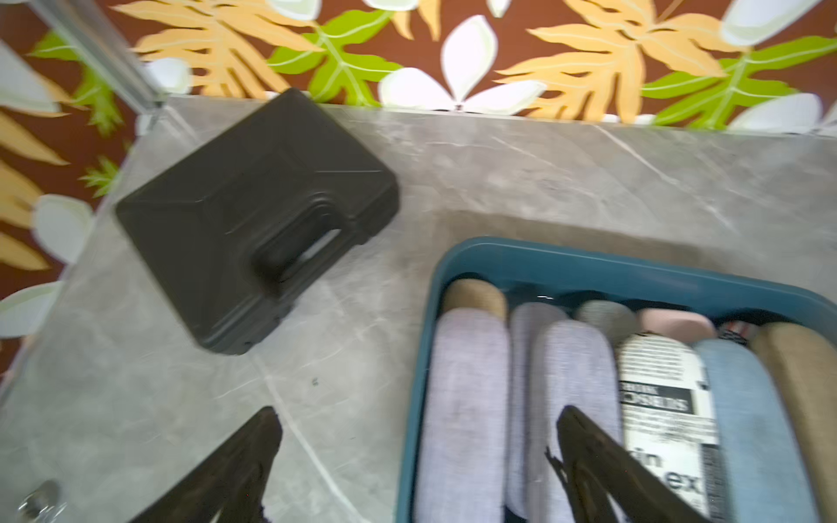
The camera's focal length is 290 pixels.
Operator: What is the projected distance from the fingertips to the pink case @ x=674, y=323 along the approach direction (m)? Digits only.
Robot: 0.155
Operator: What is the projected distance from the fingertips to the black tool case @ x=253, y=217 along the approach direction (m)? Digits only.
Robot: 0.202
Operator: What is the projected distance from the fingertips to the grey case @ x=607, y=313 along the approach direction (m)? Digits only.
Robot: 0.158
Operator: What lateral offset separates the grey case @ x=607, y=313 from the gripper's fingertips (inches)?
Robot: right by 7.0
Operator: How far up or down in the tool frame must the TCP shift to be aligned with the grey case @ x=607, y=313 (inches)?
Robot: down by 3.0
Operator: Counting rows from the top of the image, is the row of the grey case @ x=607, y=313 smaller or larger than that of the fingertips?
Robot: Smaller.
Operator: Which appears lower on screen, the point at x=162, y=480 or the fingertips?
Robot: The point at x=162, y=480.
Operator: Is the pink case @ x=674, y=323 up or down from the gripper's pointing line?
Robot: down
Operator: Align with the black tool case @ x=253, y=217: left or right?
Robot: left
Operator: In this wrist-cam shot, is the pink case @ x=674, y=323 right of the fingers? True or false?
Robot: True.
